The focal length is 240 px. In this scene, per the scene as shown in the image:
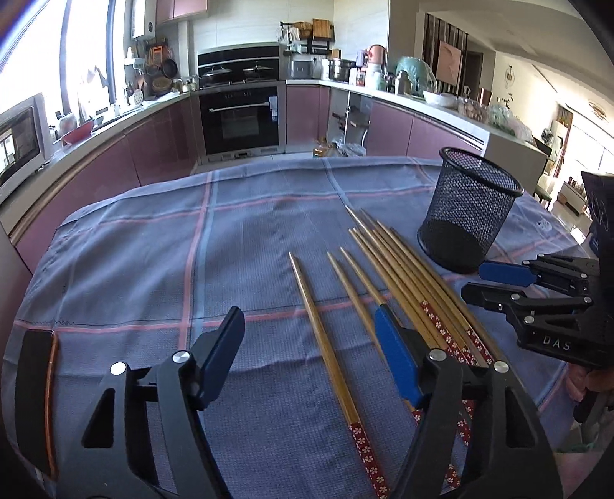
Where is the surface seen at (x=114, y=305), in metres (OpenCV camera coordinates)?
(-0.160, 0.047, 0.140)

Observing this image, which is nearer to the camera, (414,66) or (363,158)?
(363,158)

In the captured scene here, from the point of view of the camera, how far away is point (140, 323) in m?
0.135

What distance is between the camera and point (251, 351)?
0.434ft

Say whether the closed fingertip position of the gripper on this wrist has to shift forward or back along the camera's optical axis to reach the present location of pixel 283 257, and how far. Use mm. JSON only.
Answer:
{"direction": "forward", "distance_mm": 63}

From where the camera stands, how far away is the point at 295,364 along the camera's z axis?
12.8 cm

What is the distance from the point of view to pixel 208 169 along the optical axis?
2011 mm

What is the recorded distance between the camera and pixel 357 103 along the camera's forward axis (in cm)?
144.3

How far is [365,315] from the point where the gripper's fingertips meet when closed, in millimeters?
48

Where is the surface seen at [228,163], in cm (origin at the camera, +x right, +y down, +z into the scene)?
(-80.6, -83.6, 213.5)

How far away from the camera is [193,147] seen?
1.913 m

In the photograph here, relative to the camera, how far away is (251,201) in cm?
25.4

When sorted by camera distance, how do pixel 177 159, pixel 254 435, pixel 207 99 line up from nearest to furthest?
pixel 254 435, pixel 177 159, pixel 207 99

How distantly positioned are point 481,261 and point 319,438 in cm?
19.9

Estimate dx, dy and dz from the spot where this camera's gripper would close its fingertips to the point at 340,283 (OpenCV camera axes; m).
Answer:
(0.024, -0.008, 0.046)

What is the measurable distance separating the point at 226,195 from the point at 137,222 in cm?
11.4

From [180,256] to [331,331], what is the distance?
5.58 inches

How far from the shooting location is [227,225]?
8.71 inches

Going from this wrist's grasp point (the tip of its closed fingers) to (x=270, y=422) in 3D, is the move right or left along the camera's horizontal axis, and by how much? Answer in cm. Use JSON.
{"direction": "left", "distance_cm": 2.1}

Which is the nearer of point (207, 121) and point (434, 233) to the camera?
point (434, 233)

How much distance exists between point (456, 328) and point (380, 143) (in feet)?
4.355

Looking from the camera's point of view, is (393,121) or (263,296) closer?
(263,296)

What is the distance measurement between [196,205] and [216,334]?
0.203 metres

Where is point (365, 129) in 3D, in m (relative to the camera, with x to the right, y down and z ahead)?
(0.396, -0.853, 1.508)

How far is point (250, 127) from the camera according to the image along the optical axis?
2.035 meters

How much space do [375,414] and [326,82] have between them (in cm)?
221.1

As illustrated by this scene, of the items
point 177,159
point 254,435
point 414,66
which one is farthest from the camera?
point 177,159
